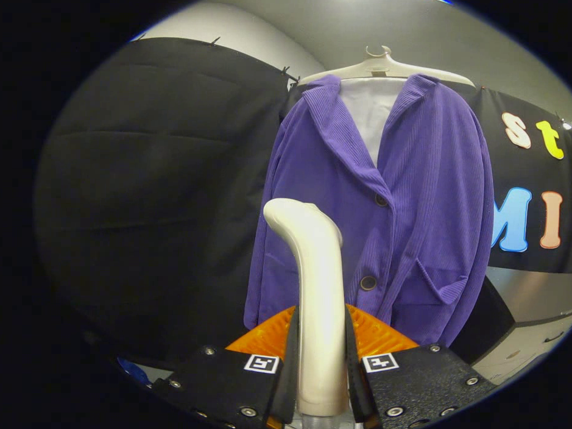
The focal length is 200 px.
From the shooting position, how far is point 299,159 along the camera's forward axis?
0.303 meters

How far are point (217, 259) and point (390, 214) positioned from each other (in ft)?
2.544

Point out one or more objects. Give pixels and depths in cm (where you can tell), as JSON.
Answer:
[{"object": "pale hanger", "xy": [382, 66]}, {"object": "grey cabinet", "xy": [533, 310]}, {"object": "grey ceiling", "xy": [351, 24]}, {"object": "garment steamer", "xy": [314, 286], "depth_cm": 11.3}, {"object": "purple corduroy jacket", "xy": [412, 225], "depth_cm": 19.7}]

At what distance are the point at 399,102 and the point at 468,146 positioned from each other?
119 mm

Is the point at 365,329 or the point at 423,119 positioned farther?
the point at 423,119

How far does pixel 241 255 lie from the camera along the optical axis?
884mm

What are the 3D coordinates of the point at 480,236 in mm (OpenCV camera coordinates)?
(248, 32, 165)

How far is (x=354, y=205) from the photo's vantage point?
247 millimetres

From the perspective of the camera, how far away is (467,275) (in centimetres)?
15.9

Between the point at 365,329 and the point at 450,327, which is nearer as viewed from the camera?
the point at 365,329

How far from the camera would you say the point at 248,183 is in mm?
909

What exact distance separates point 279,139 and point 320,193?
0.165 m

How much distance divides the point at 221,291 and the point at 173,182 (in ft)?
1.866

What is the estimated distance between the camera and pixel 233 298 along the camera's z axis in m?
0.855

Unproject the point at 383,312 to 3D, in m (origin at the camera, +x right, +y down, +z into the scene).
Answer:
(0.112, 0.136, 0.191)

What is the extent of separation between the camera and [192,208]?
741mm

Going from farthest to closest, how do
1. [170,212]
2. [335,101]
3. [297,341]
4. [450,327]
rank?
[170,212] → [335,101] → [450,327] → [297,341]

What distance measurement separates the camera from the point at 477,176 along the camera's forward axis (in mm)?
161
